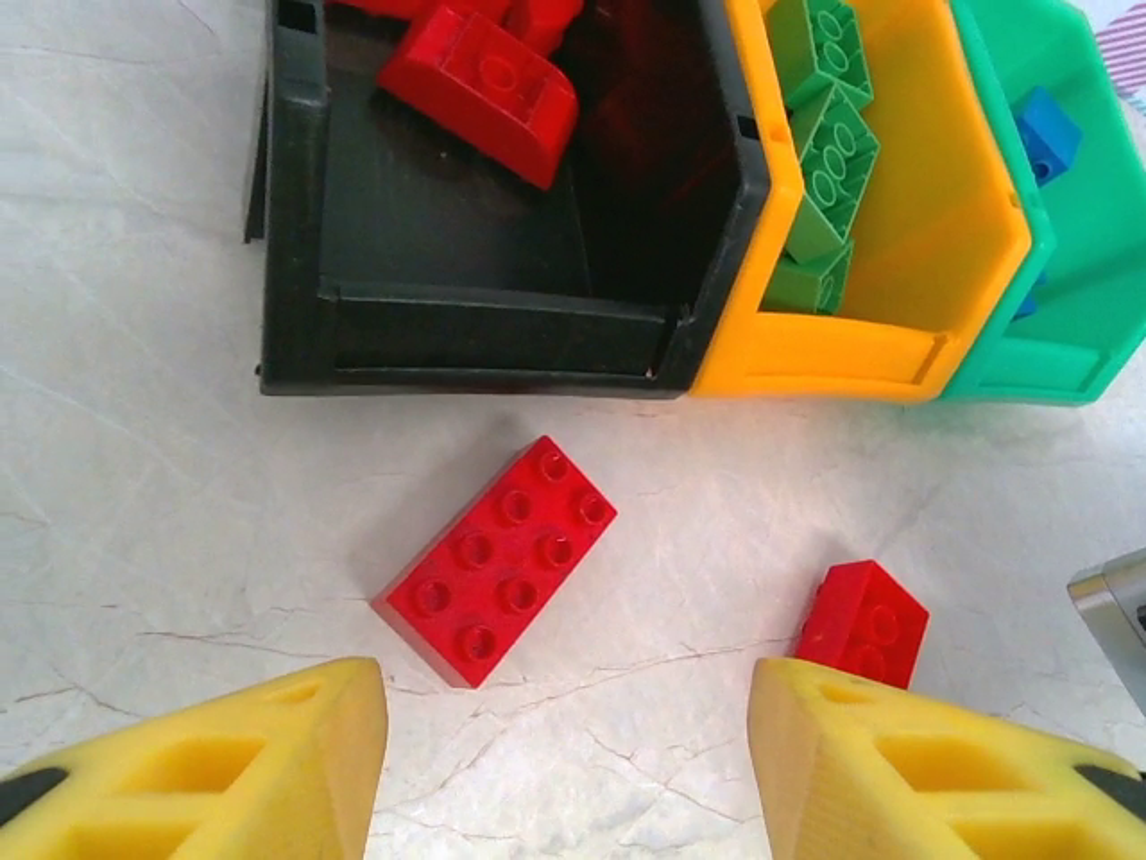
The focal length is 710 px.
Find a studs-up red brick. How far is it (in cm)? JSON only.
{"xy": [484, 581], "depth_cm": 17.8}
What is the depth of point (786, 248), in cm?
25.1
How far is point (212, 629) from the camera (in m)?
0.165
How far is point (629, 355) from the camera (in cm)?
20.0
